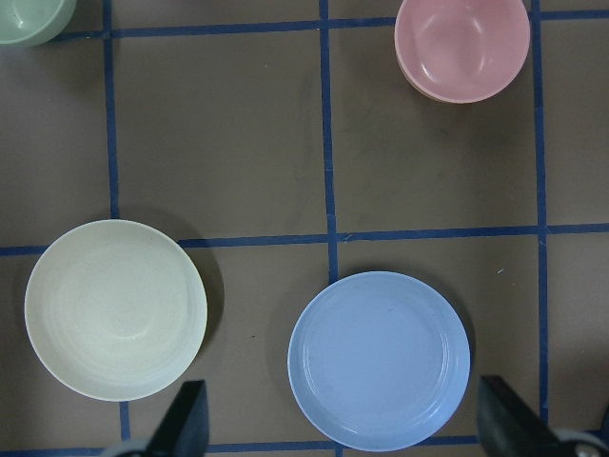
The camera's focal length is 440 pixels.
(1) Ignoring left-right and up-down, how far ahead of the fingers along the gripper's pointing direction is the blue plate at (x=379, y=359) (cm)?
Solution: 33.4 cm or so.
(2) Could you work out how far sideways the hand must move to line up with the blue plate (cm)?
Solution: 7.0 cm to the right.
